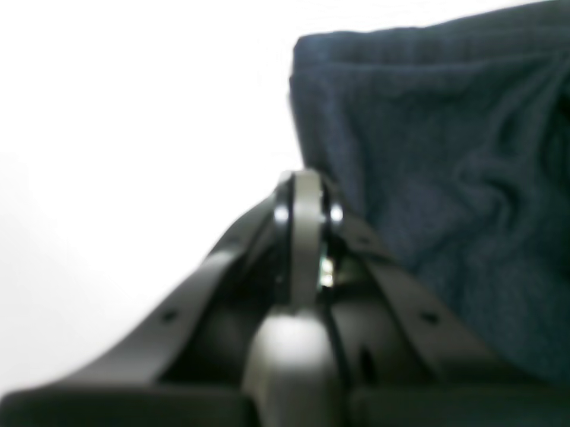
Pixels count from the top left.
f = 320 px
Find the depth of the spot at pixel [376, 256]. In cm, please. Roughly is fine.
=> roughly 8 cm
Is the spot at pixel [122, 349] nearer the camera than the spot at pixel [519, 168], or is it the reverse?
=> the spot at pixel [122, 349]
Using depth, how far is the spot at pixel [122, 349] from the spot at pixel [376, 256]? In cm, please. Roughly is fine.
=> roughly 6 cm
